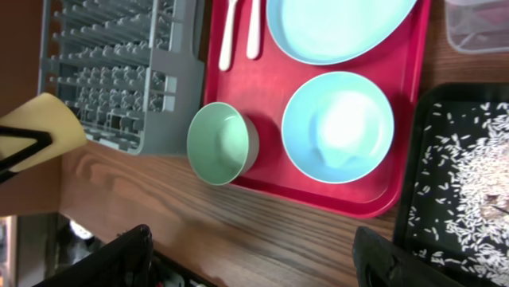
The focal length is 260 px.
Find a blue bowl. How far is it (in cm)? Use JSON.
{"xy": [338, 116], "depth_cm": 31.1}
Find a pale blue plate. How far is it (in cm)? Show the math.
Position in the image: (326, 31)
Edge pixels: (270, 32), (391, 32)
Apparent span = 391 - 270 = 121 px
Real span: about 14.8 cm
Distance from the camera = focal length * real span / apparent span = 260 * 14.8 / 121 = 31.8 cm
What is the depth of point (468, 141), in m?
0.24
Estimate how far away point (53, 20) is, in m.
0.64
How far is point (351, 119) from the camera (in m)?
0.30
